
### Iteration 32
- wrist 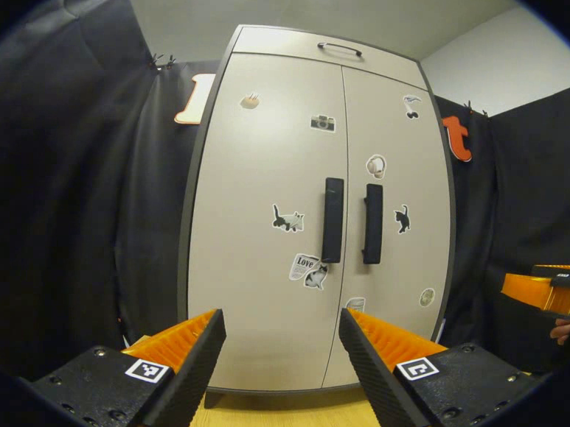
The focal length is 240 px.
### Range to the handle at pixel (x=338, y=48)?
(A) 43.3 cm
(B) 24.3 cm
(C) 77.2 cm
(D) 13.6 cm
A

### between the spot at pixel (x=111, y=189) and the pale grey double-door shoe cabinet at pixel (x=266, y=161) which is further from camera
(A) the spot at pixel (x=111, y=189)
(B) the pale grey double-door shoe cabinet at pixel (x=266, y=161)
A


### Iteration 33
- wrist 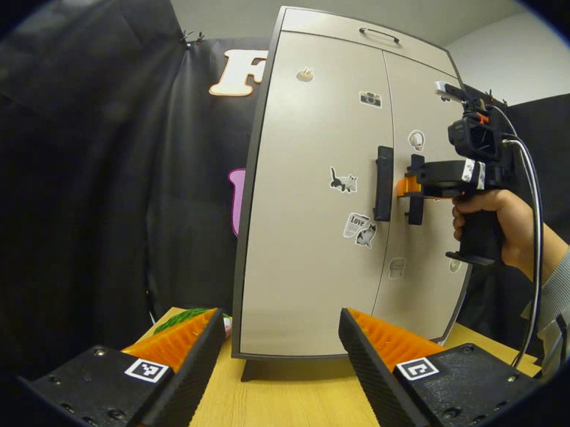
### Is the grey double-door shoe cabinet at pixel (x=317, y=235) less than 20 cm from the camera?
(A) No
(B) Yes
A

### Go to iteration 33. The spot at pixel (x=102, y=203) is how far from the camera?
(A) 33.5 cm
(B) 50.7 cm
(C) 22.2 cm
B


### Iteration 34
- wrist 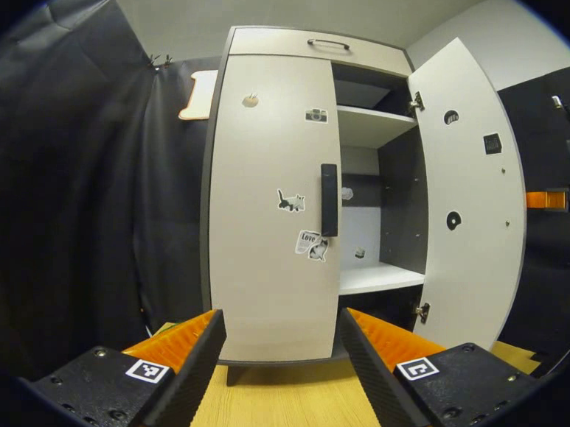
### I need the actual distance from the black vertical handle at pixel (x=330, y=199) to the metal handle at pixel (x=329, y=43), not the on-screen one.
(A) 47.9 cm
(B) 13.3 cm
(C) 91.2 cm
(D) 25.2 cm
A


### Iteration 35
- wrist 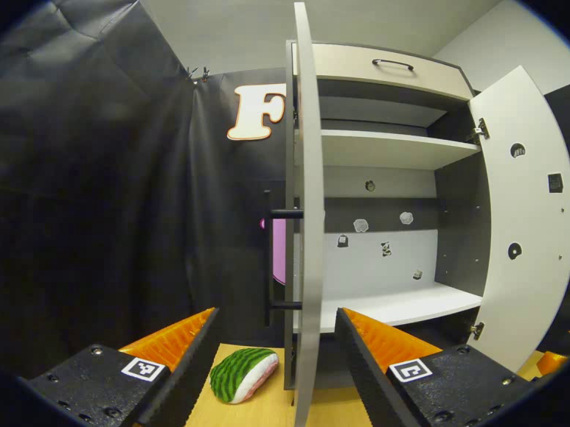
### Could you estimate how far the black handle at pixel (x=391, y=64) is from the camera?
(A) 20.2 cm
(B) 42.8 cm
B

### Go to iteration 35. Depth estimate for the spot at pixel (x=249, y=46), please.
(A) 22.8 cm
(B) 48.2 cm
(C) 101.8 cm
C

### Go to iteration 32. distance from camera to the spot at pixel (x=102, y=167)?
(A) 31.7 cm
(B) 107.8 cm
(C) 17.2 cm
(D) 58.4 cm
D

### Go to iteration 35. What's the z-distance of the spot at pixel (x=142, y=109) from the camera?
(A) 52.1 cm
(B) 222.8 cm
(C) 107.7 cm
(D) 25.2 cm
A

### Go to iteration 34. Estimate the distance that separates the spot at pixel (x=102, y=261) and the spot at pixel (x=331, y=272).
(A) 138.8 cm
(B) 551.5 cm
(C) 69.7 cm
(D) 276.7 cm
C

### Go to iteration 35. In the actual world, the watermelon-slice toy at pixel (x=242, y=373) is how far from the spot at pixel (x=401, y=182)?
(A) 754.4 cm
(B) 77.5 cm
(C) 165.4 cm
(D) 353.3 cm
B

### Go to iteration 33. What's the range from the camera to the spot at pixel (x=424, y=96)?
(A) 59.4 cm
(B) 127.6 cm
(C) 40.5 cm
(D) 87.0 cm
C

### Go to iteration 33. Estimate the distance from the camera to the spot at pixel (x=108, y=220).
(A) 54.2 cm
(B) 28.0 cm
A

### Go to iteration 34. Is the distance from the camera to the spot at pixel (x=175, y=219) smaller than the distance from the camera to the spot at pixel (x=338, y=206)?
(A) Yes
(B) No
B

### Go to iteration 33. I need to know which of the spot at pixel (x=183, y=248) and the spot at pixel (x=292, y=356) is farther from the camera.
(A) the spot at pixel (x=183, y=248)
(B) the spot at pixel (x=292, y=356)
A

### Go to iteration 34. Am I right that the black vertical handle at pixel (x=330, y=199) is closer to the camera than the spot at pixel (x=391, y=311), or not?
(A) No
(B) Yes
B

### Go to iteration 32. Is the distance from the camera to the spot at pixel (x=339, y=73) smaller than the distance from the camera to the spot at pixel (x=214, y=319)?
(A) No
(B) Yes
A

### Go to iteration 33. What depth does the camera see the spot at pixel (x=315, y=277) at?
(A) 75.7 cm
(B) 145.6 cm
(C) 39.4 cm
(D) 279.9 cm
C

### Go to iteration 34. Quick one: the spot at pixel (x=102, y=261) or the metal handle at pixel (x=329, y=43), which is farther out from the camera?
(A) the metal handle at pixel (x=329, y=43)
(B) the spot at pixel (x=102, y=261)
B

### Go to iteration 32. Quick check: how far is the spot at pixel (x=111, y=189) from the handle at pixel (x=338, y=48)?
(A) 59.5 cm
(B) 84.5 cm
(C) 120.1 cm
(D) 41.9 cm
B

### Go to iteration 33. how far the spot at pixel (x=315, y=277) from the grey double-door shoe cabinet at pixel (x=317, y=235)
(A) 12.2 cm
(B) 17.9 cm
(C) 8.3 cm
C

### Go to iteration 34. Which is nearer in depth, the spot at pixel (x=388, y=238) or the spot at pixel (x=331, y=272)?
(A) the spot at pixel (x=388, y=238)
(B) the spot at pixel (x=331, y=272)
B

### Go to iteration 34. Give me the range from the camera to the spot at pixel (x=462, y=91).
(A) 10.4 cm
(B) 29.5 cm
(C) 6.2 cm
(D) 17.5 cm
B

